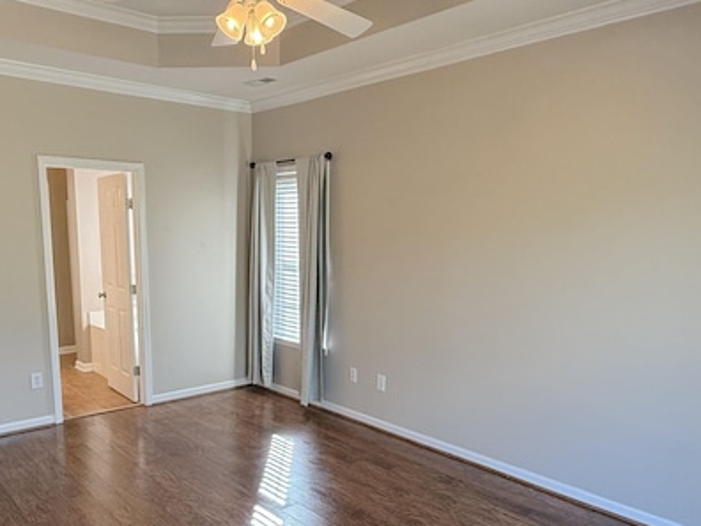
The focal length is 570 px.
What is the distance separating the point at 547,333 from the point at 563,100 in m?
1.40

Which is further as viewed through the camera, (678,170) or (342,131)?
(342,131)

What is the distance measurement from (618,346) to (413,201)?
176 centimetres

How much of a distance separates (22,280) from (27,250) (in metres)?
0.25

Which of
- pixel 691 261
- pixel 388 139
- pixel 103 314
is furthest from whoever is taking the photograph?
pixel 103 314

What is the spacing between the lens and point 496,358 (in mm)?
3865

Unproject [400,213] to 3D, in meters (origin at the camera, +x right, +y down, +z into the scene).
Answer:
(0.38, -0.37, 4.45)

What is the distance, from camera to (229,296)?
227 inches

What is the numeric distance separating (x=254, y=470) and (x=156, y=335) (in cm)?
195

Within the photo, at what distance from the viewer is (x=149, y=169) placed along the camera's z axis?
510 cm

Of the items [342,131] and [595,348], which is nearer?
[595,348]

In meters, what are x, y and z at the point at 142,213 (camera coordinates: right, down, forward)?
(-1.88, -0.44, 5.04)

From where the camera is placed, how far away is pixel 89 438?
4315 mm

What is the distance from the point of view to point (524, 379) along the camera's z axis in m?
3.72

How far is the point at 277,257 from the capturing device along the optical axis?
555 centimetres

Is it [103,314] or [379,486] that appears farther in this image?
[103,314]

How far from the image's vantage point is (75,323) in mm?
6834

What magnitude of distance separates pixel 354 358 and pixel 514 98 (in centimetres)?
239

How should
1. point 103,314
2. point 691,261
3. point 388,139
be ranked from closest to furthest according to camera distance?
point 691,261
point 388,139
point 103,314

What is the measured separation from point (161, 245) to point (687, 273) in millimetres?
4126

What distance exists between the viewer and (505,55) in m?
3.77

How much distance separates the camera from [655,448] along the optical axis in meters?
3.17

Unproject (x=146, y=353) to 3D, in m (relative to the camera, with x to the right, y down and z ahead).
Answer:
(-1.92, 0.85, 5.11)
